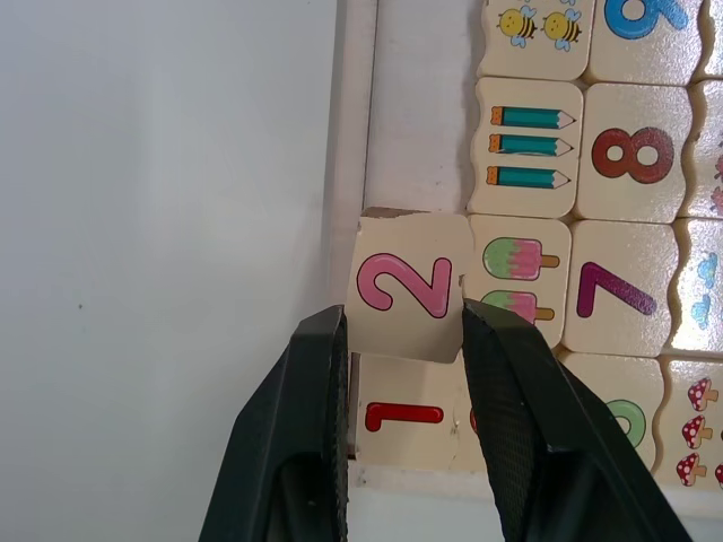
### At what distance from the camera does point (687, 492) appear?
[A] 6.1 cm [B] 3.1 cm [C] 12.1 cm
C

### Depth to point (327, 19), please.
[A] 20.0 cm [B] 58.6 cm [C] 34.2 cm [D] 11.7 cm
D

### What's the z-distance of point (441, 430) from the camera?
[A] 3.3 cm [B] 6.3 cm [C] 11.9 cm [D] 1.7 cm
C

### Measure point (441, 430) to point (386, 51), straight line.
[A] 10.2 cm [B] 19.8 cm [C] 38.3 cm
A

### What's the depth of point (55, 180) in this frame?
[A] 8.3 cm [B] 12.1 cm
B

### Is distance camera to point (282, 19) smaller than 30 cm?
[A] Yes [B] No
A

